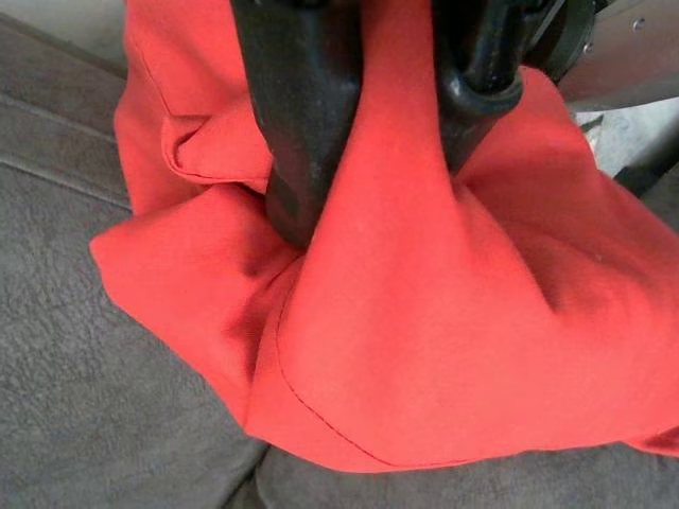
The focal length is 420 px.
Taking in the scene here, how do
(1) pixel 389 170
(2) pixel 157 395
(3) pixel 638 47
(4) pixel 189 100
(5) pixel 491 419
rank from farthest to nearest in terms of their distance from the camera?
(3) pixel 638 47
(2) pixel 157 395
(4) pixel 189 100
(5) pixel 491 419
(1) pixel 389 170

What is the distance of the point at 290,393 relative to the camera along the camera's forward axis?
73mm

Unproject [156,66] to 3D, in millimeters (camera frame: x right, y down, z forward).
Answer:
(-47, -47, 105)

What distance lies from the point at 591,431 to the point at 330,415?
66mm

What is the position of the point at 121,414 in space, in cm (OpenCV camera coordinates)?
(-10.8, 7.9, 20.4)

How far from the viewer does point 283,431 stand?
0.079 m

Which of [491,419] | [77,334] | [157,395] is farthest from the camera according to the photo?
[157,395]

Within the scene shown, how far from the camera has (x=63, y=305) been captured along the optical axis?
0.172 m

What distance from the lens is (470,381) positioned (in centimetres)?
7.2

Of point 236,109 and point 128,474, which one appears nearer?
point 236,109

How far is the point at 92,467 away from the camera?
214 mm

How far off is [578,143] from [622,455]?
0.180m

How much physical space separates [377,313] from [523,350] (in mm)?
28

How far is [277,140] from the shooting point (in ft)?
0.199

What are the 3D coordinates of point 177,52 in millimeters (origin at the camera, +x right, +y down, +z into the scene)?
(-40, -49, 102)

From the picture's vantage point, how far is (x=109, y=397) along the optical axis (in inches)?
7.75

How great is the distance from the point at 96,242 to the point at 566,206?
0.377ft

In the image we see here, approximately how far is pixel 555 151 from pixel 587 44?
0.230 metres

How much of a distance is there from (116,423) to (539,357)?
8.21 inches

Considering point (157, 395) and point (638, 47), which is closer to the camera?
point (157, 395)

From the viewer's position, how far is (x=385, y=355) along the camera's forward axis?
6.7 cm

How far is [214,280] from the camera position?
9.2 centimetres

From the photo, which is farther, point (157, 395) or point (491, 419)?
point (157, 395)
